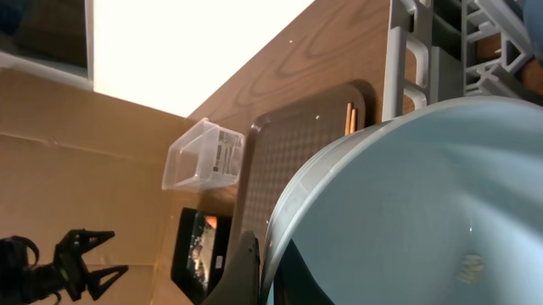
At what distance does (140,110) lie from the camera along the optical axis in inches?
42.65

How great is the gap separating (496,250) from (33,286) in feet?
2.159

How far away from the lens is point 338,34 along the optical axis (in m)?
0.415

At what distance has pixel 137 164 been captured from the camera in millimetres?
1062

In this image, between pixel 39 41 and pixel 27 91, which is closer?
pixel 39 41

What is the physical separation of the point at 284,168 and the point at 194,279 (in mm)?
414

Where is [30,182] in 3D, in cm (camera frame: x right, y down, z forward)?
(-78.6, 10.3, 89.6)

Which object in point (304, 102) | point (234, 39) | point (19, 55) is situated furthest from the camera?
point (19, 55)

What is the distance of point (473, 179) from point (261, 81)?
522mm

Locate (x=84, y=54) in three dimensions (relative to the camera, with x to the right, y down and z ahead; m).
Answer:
(-0.557, -0.292, 0.822)

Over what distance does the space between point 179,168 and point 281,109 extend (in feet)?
1.440

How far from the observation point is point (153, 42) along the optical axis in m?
0.690

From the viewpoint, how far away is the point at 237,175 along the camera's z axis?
0.583 m

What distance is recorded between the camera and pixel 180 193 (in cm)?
97.4

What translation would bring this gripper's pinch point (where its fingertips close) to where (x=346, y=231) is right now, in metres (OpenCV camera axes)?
(0.036, 0.003, 0.033)

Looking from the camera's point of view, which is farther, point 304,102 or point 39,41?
point 39,41

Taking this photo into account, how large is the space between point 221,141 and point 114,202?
677mm

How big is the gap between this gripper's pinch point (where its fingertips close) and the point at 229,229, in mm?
474

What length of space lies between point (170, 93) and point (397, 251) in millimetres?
958

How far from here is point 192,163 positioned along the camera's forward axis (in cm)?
82.9

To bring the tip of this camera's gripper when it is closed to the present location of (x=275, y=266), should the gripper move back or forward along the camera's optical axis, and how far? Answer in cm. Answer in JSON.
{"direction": "back", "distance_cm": 2.4}

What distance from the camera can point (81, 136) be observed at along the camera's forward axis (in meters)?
0.978

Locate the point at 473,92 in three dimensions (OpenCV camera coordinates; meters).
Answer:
(0.166, -0.048, 0.222)

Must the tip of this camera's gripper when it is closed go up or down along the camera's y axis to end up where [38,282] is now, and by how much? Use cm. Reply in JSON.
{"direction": "down", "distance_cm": 19.9}

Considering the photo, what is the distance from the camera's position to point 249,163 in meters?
0.558

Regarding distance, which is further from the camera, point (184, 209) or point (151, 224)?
point (151, 224)

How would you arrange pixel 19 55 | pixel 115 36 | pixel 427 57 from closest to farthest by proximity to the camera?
1. pixel 427 57
2. pixel 115 36
3. pixel 19 55
